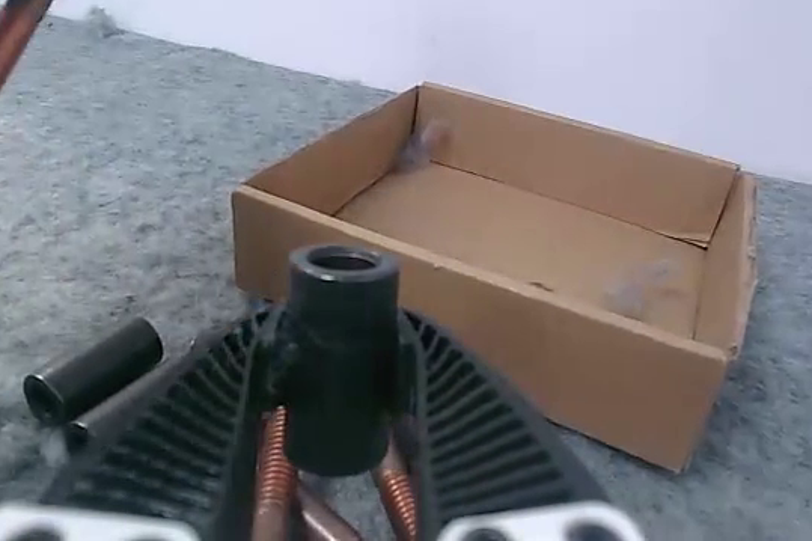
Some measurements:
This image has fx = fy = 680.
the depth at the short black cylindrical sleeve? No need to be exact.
4 inches
